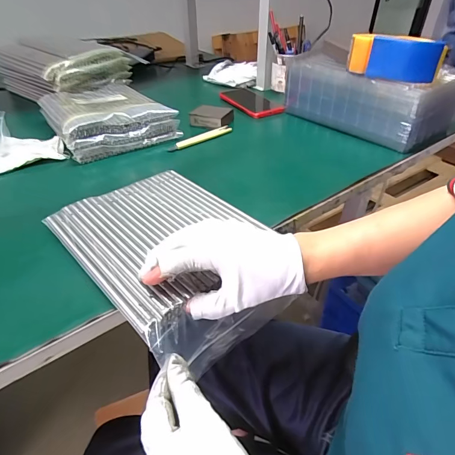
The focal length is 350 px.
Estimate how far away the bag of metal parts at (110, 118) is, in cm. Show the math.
Endpoints: (62, 141), (177, 110)
Real span ≈ 22.5 cm
Span in the image = √((177 − 62)² + (141 − 110)²) = 119 px
Distance = focal length × real span / span in the image = 350 × 22.5 / 119 = 66.2 cm
